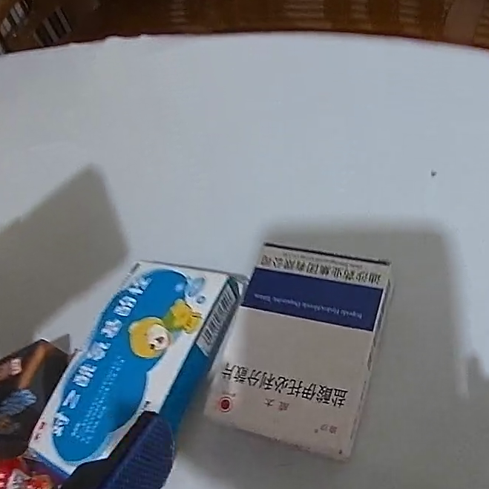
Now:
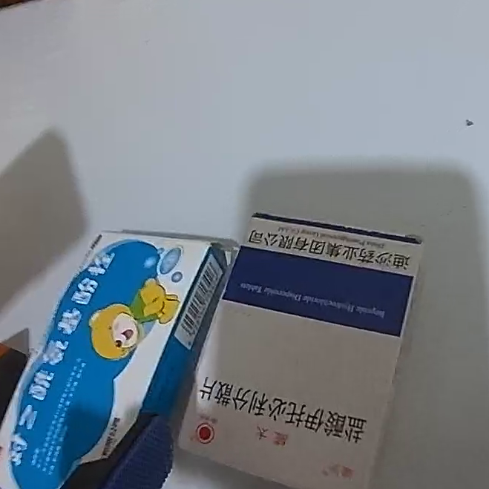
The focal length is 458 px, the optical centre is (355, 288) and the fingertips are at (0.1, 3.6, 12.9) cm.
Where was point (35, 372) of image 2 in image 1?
[79, 365]
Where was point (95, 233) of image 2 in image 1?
[133, 261]
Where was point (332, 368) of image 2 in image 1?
[323, 354]
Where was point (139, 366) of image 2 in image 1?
[168, 364]
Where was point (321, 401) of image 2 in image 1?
[314, 378]
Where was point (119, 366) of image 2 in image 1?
[152, 363]
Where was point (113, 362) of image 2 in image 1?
[147, 360]
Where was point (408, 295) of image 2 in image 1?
[379, 302]
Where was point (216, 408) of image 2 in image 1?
[234, 385]
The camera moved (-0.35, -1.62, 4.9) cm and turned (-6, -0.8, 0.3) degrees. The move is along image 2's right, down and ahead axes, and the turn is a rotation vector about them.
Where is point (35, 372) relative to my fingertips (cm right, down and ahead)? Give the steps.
In image 1: (79, 365)
Lens distortion: too large to triangulate
Depth by eye: about 13.3 cm
Right of the camera: about -11.5 cm
Down from the camera: about 3.0 cm
Offset = (right, down, depth) - fingertips = (-11.5, 3.0, 13.3) - (0.1, 3.6, 12.9) = (-11.6, -0.6, 0.4) cm
If I closed now, would that point be between the fingertips? no
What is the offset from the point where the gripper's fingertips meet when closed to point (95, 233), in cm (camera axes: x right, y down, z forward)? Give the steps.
In image 1: (133, 261)
Lens distortion: too large to triangulate
Depth by eye: about 19.2 cm
Right of the camera: about -12.4 cm
Down from the camera: about -2.7 cm
Offset = (right, down, depth) - fingertips = (-12.4, -2.7, 19.2) - (0.1, 3.6, 12.9) = (-12.5, -6.3, 6.3) cm
If I closed now, would that point be between the fingertips? no
